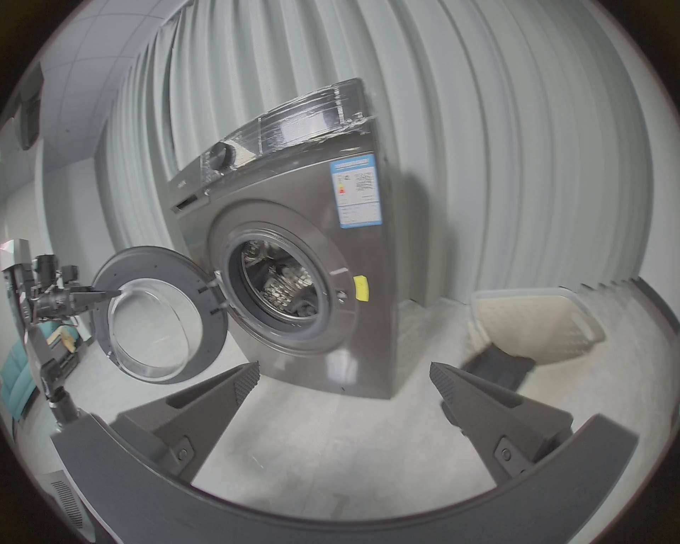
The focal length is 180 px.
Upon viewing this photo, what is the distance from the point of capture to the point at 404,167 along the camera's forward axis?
723 millimetres

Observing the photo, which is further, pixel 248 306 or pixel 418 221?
pixel 418 221

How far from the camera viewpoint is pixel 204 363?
480mm

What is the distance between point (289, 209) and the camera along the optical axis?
323 millimetres

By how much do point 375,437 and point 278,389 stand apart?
42.4 centimetres

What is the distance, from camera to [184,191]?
362 millimetres

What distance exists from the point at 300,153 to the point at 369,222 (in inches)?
6.36

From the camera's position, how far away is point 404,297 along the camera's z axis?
1007 millimetres

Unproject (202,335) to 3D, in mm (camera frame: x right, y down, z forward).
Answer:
(-428, 201, 466)

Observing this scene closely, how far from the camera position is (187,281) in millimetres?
418

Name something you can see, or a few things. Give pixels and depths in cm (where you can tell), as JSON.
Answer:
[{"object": "machine", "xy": [298, 198], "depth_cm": 30.5}, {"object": "dark garment", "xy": [499, 368], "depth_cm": 25.7}, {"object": "basket", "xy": [538, 318]}]

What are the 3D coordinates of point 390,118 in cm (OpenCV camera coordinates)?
(21.4, -65.8, 63.9)

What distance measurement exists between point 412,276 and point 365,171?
0.785 meters

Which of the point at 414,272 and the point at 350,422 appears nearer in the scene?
the point at 350,422

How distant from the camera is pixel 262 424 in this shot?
1.691 ft

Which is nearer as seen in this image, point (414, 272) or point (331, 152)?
point (331, 152)

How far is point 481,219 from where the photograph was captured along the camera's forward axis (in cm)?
67.7

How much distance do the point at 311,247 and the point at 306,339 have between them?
0.278 meters
